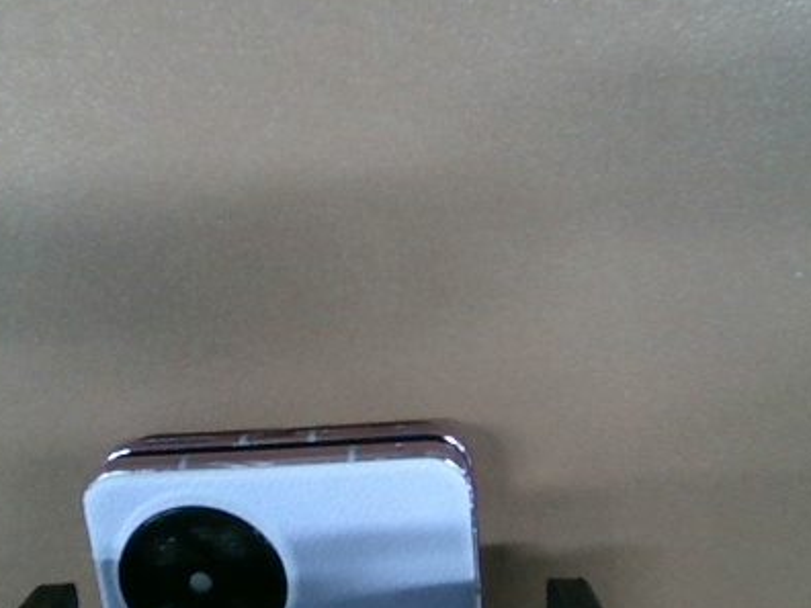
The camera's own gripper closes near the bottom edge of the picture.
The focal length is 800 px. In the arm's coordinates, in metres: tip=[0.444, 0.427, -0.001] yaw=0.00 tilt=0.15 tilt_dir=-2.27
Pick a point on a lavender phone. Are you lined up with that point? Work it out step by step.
Lavender phone: at (322, 602)
Spot straight below the gripper: (315, 596)
Offset right in the image ≈ 0.005 m
Offset up in the image ≈ 0.010 m
Image right, in the arm's axes = (cos(yaw), sin(yaw)) = (cos(0.00), sin(0.00)) = (1.000, 0.000)
Image up, in the arm's axes = (-sin(yaw), cos(yaw)) = (0.000, 1.000)
Move = offset right * image right + offset up * image up = 0.005 * (1.000, 0.000) + 0.010 * (0.000, 1.000) = (0.005, 0.010) m
New position = tip + move = (0.444, 0.427) + (0.005, 0.010) = (0.449, 0.437) m
Length of the move = sqrt(0.005^2 + 0.010^2) = 0.011 m
Lined up (within 0.02 m)? 0.011 < 0.02, so yes
